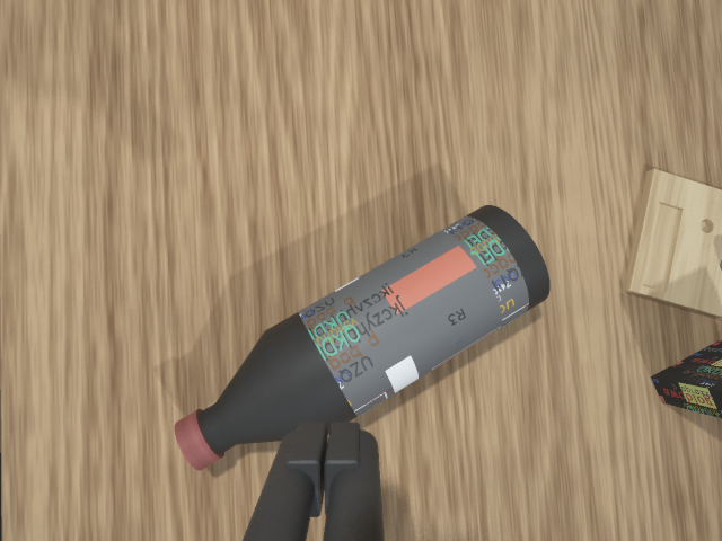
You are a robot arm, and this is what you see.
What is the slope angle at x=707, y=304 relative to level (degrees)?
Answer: 1
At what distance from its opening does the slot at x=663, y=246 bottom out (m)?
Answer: 0.004
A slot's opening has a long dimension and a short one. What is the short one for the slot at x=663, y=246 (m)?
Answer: 0.019
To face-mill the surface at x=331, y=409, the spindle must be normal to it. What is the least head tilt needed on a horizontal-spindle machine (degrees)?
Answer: 58
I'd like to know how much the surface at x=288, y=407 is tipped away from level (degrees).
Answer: 28
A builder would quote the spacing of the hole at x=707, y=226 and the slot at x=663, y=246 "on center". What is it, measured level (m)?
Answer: 0.039
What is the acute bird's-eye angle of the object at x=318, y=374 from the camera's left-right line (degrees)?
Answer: 30
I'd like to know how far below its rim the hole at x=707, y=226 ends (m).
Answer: 0.005
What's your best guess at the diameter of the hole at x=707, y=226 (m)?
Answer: 0.010
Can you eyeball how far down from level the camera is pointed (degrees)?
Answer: 82
